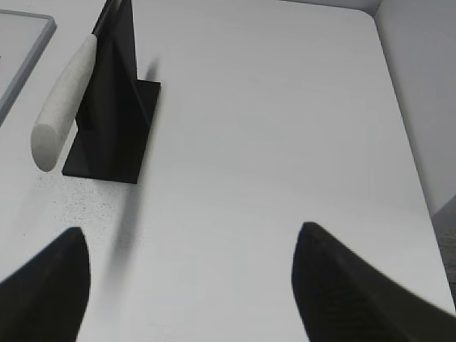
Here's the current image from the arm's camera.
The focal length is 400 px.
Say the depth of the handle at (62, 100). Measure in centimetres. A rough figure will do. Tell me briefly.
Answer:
From the viewpoint of this photo, the handle at (62, 100) is 27 centimetres away.
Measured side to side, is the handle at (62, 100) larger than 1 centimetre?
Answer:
Yes.
